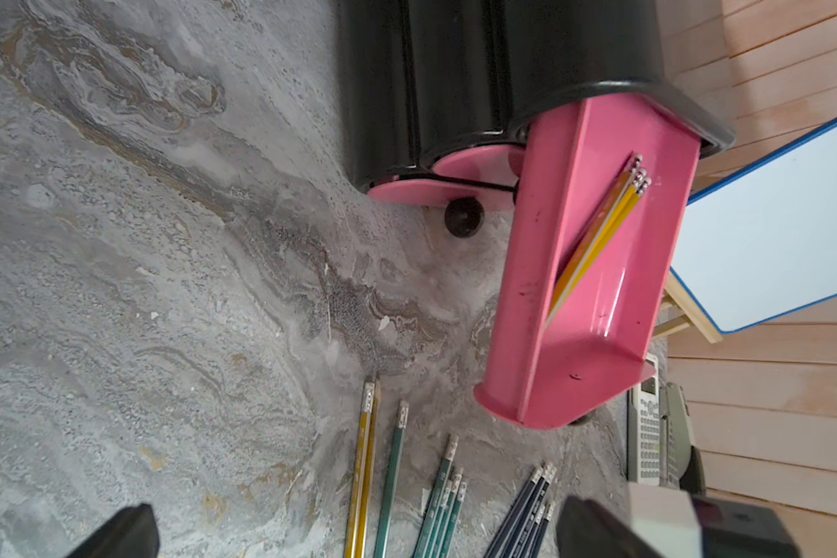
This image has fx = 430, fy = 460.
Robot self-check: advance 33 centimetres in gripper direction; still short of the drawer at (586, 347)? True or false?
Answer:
False.
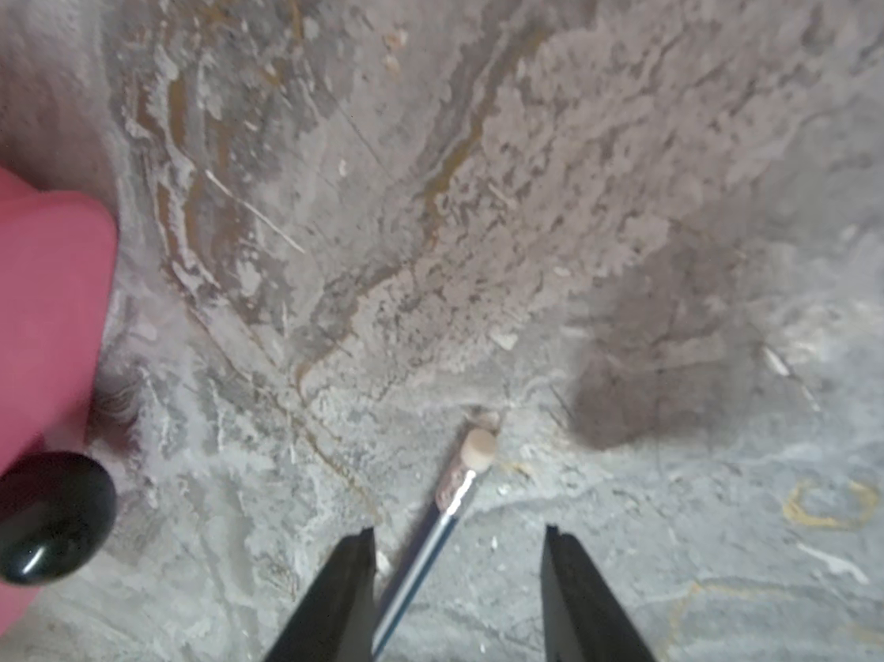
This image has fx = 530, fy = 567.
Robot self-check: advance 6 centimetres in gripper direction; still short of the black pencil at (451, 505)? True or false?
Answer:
False.
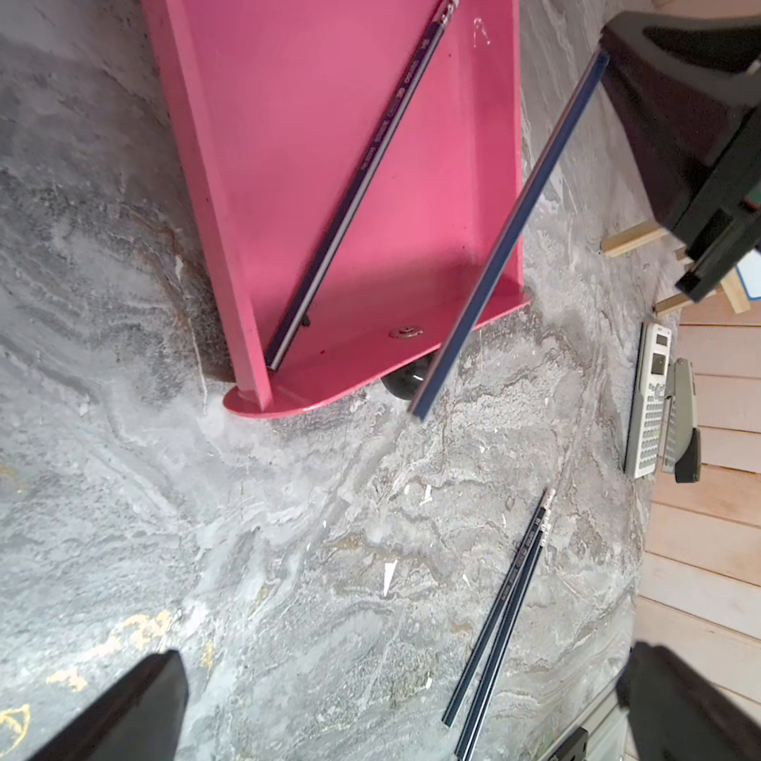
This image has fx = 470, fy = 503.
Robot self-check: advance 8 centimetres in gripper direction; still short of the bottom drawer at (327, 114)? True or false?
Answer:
True.
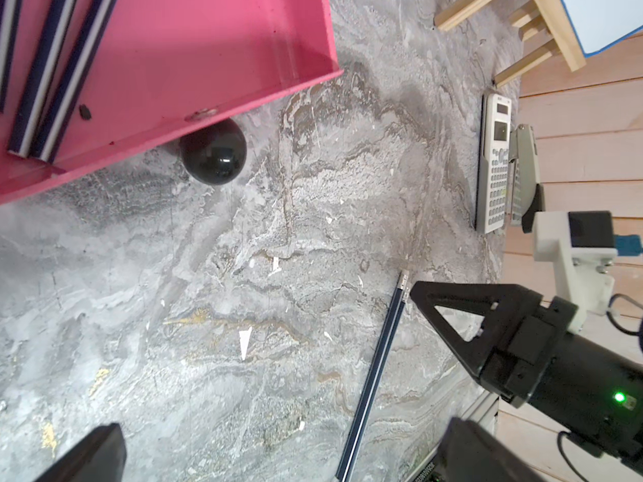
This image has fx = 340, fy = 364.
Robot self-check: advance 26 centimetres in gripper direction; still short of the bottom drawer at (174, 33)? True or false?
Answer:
False.
